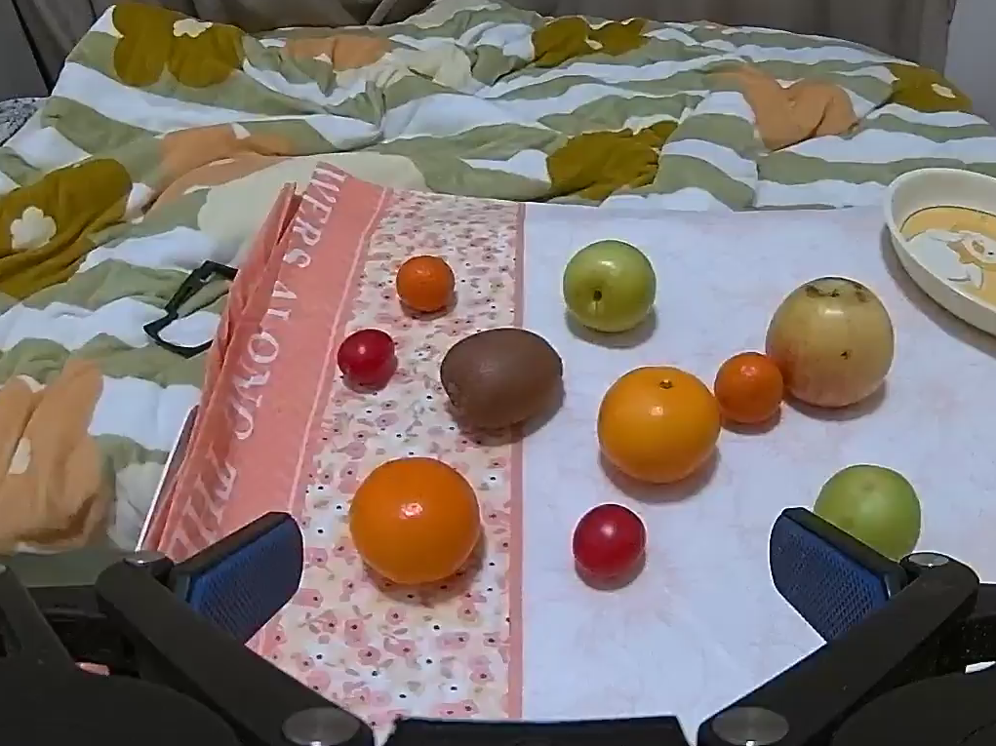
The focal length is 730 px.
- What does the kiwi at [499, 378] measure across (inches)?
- 2.4 inches
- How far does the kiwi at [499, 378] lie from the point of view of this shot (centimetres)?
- 36.4 centimetres
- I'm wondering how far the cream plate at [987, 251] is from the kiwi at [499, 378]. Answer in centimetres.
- 39.9 centimetres
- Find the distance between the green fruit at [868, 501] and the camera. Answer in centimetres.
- 28.6 centimetres
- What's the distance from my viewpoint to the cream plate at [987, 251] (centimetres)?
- 48.5 centimetres
